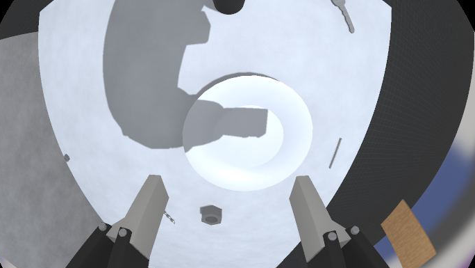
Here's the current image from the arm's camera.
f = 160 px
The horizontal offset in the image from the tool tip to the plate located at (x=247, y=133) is 1.9 cm to the right.
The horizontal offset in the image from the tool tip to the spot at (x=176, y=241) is 13.3 cm to the left.
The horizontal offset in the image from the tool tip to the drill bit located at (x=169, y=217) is 11.6 cm to the left.
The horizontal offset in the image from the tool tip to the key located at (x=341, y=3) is 11.7 cm to the right.
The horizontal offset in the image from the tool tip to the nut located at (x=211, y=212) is 3.1 cm to the left.
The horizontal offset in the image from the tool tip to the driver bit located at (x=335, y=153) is 14.7 cm to the right.
